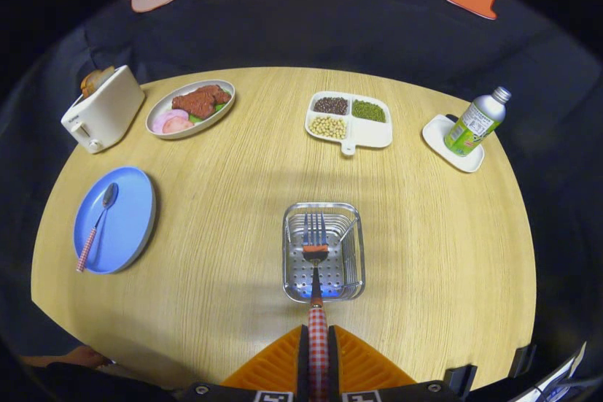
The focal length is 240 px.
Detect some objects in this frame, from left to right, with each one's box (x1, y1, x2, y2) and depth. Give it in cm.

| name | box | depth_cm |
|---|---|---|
| blue plate | [73, 166, 157, 274] | 30.0 |
| brown meat | [172, 90, 214, 119] | 37.3 |
| white divided plate | [305, 91, 392, 155] | 37.6 |
| white divided plate | [422, 115, 485, 173] | 40.0 |
| green bottle | [444, 87, 511, 156] | 26.7 |

